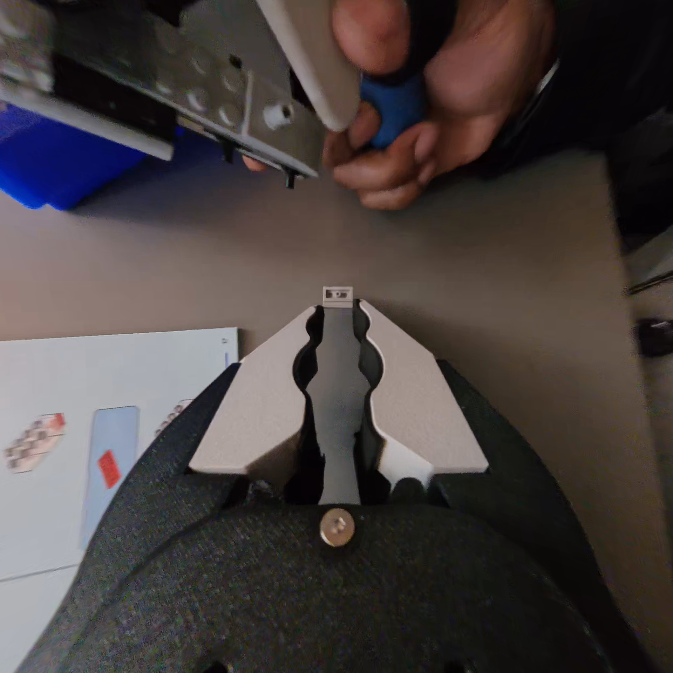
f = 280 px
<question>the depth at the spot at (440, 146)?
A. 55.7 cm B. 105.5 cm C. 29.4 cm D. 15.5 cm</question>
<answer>D</answer>
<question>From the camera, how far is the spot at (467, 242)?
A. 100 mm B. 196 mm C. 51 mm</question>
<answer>B</answer>
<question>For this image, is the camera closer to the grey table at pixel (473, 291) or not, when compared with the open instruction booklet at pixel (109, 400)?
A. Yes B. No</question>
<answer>B</answer>
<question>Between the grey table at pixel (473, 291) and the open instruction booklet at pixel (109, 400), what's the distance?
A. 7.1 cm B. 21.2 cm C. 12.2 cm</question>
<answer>B</answer>
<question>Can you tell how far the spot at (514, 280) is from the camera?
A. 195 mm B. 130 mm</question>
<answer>A</answer>
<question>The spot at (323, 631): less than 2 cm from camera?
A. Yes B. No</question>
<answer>B</answer>
